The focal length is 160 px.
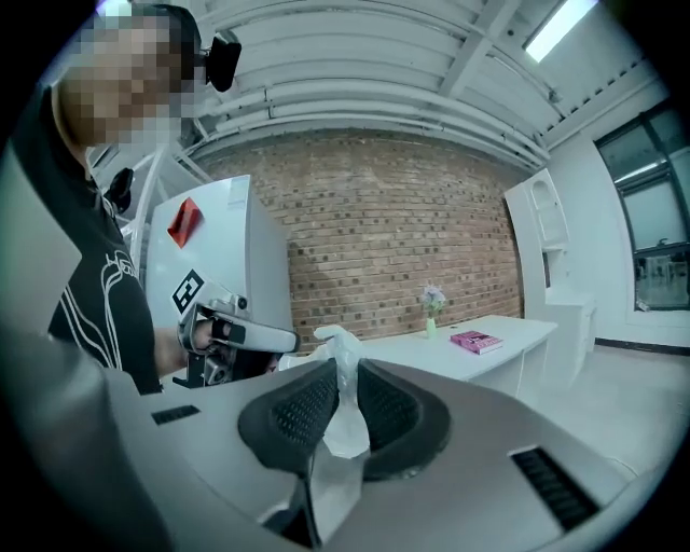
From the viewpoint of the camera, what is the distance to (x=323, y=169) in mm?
1199

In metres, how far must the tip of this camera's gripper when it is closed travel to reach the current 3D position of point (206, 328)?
0.18

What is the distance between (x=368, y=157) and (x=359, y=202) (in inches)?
18.72

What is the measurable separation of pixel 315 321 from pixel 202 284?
3.192 ft

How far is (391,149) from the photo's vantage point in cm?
127.6

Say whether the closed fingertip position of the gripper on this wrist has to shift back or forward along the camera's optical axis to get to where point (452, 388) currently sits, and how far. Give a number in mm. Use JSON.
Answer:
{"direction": "back", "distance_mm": 51}

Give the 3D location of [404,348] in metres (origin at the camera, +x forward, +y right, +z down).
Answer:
(0.873, 0.330, 0.424)

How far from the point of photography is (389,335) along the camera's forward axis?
1.13 meters

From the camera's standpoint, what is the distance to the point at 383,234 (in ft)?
3.90

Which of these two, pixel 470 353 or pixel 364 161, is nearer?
pixel 470 353

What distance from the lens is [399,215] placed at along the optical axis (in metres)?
1.22

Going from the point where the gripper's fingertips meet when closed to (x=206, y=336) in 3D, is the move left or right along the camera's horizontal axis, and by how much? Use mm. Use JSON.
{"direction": "left", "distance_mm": 170}

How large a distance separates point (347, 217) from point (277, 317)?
0.85m

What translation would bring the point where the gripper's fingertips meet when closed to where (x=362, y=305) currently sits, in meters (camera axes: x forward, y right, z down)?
(1.027, 0.112, 0.157)

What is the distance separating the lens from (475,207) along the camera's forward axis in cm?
129.9

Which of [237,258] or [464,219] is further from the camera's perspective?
[464,219]

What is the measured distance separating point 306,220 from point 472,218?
1506 mm

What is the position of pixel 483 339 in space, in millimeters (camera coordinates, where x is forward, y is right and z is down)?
(685, 719, 335)

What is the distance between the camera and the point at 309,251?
44.69 inches

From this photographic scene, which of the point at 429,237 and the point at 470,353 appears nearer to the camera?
the point at 470,353

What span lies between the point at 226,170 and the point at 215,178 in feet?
0.44

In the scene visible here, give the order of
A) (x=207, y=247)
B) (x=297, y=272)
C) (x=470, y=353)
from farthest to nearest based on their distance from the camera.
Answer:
1. (x=297, y=272)
2. (x=470, y=353)
3. (x=207, y=247)

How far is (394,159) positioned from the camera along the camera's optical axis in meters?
1.26

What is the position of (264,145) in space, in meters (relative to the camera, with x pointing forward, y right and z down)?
(1.187, -0.782, -1.232)

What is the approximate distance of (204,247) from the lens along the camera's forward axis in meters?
0.45

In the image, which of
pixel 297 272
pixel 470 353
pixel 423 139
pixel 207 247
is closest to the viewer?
pixel 207 247

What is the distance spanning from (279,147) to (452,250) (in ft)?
5.85
